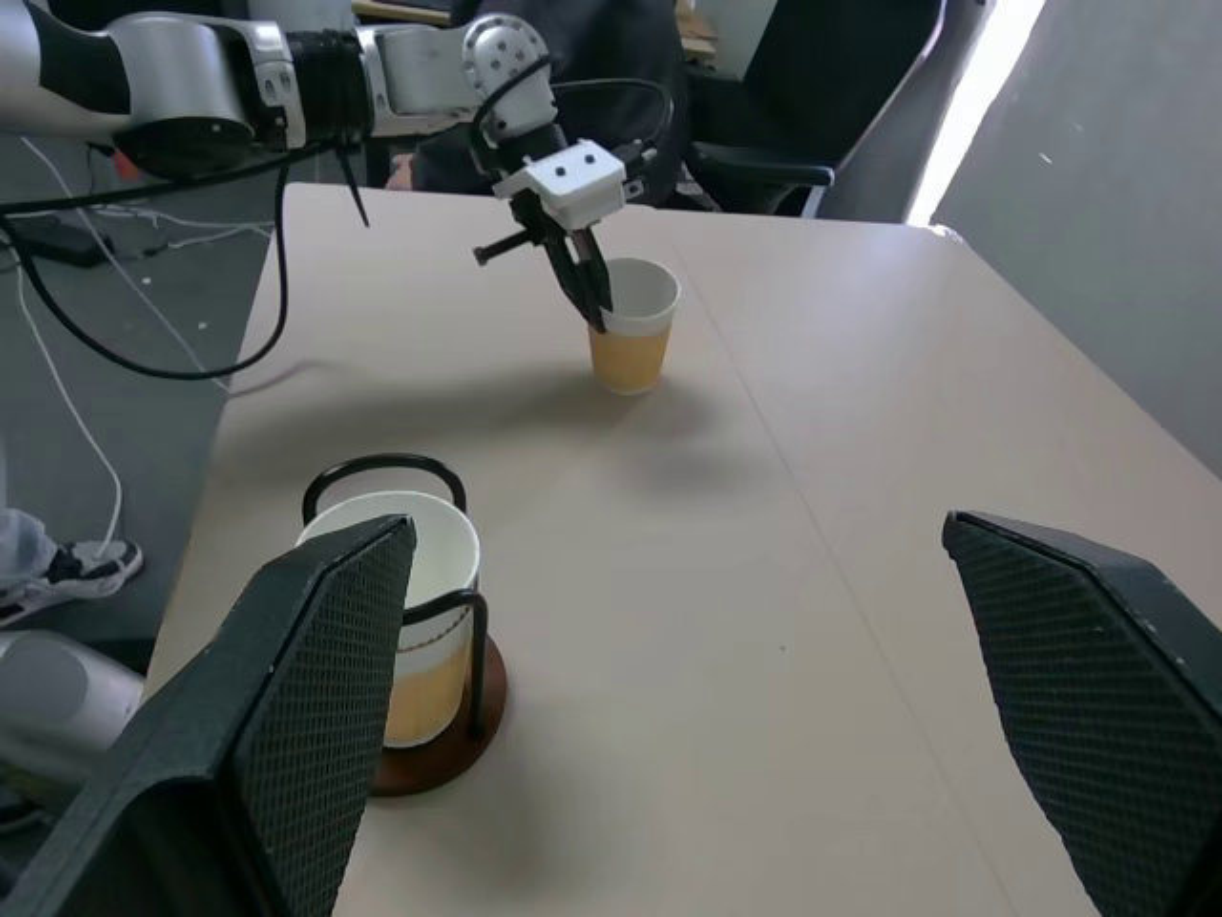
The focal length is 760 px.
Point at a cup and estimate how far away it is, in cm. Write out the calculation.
Location: (625, 354)
Opposite edges: (615, 393), (648, 259)
Size in the image = √((648 − 615)² + (393 − 259)²) = 138 px
Physical size ≈ 10.6 cm
Depth = focal length × physical size ÷ size in the image = 760 × 10.6 ÷ 138 = 58.4 cm
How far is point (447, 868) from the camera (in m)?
0.317
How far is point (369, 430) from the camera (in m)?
0.512
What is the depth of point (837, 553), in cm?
49.5
